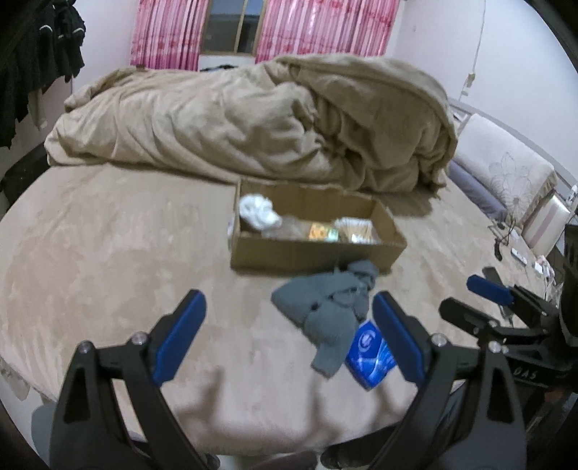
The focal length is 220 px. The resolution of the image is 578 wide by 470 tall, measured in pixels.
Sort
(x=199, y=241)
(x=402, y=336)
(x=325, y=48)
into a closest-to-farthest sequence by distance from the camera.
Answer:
1. (x=402, y=336)
2. (x=199, y=241)
3. (x=325, y=48)

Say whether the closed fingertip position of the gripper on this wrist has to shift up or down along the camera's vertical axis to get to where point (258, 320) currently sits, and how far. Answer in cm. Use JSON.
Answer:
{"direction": "down", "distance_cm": 6.4}

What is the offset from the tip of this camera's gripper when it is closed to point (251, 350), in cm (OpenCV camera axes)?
(-3.8, 8.9, 8.1)

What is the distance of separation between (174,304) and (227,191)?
0.252m

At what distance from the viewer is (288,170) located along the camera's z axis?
17.47 inches

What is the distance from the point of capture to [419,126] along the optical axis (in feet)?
1.125

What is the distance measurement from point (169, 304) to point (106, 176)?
0.385 m

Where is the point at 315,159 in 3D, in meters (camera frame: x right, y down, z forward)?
(0.060, -0.158, 0.454)

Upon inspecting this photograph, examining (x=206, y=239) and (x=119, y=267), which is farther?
(x=206, y=239)

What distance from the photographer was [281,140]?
40.4 centimetres

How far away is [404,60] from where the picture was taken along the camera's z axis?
5.785 feet

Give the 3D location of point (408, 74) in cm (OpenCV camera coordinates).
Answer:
(22.2, -29.3, 28.3)

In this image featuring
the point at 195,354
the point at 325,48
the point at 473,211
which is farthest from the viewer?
the point at 325,48

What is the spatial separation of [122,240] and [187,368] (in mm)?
212

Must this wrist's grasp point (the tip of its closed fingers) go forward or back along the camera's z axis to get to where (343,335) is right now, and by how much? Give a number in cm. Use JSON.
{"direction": "forward", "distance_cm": 8.4}

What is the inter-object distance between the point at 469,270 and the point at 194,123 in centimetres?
70.6

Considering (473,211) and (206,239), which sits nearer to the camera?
(206,239)

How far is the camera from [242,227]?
276mm

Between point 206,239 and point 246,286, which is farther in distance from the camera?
point 206,239

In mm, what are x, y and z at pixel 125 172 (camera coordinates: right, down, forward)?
(-372, -141, 397)

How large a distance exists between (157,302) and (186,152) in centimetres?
31.6

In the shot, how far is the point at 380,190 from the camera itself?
549 mm

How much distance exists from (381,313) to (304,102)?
451mm

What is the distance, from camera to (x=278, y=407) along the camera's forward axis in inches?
6.82

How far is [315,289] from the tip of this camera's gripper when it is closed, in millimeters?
127

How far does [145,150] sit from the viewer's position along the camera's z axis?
39.2 cm

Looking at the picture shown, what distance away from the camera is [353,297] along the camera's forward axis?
0.853 ft
